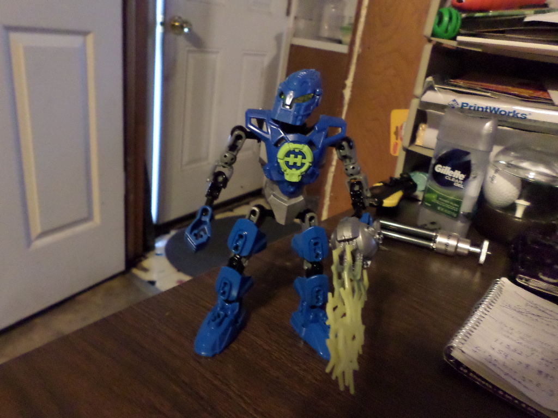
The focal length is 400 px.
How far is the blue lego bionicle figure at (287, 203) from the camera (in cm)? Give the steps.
Edge pixels: (291, 74), (227, 346)
Actual size ≈ 17.2 cm
Apparent size = sqrt((291 - 227)^2 + (346 - 74)^2) = 279 px
Distance from the camera = focal length * actual size / apparent size = 400 * 17.2 / 279 = 24.7 cm
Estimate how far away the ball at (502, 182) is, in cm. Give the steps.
Edge pixels: (484, 180), (518, 197)
Actual size ≈ 4.6 cm
Apparent size = sqrt((518 - 484)^2 + (197 - 180)^2) = 38 px
Distance from the camera = focal length * actual size / apparent size = 400 * 4.6 / 38 = 48.4 cm
